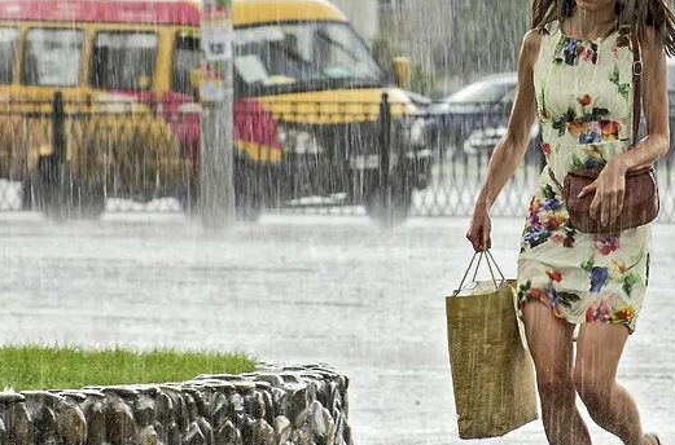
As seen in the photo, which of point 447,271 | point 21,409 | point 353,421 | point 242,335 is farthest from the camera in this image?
point 447,271

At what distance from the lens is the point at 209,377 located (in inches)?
249

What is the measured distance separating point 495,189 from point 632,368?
18.3 feet

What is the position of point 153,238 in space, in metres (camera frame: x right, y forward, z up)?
(-1.65, 21.07, -0.15)

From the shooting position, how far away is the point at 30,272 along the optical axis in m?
17.5

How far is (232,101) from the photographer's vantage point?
861 inches

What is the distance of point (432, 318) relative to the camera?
47.0 ft

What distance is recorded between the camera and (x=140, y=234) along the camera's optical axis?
2162 centimetres

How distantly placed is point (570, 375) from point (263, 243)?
1430cm

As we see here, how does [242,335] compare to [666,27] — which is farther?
[242,335]

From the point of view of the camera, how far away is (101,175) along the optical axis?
24.1 m

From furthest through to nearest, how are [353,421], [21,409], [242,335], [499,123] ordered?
[499,123]
[242,335]
[353,421]
[21,409]

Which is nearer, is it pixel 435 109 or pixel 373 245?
pixel 373 245

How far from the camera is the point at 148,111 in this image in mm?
24175

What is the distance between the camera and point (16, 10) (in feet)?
86.0

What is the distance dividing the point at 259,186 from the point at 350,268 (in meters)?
5.57

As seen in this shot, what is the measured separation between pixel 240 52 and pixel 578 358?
18.9 m

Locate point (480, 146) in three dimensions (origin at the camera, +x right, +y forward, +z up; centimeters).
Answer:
(167, 2746, 89)

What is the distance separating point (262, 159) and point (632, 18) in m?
17.7

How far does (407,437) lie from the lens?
29.9 feet

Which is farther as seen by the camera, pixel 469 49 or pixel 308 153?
pixel 469 49

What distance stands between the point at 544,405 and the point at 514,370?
5.4 inches

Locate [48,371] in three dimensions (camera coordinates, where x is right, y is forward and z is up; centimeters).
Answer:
(-87, 708, -45)
